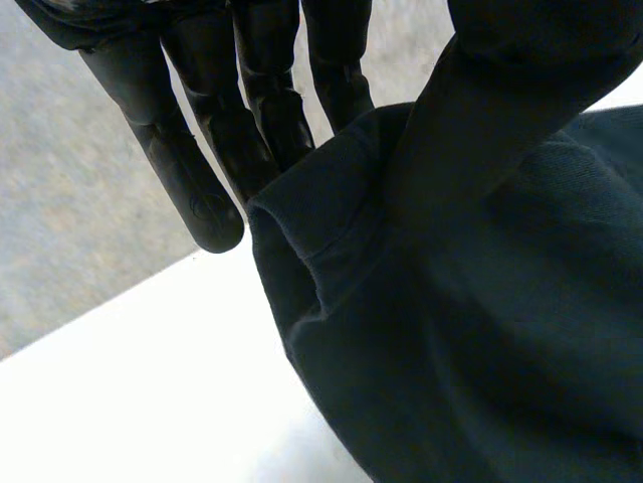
Could you tell me how far apart the point at (128, 330) and the point at (105, 365) really are?
(A) 184 mm (B) 112 mm (C) 42 mm (D) 68 mm
D
Looking from the camera, how much further away is the point at (128, 330) than the point at (66, 395)?
(A) 57 mm (B) 24 mm (C) 37 mm (D) 88 mm
D
The point at (25, 164) and the point at (430, 48): how much farther off is the second one?
(A) 851 mm (B) 449 mm (C) 237 mm (D) 1612 mm
C
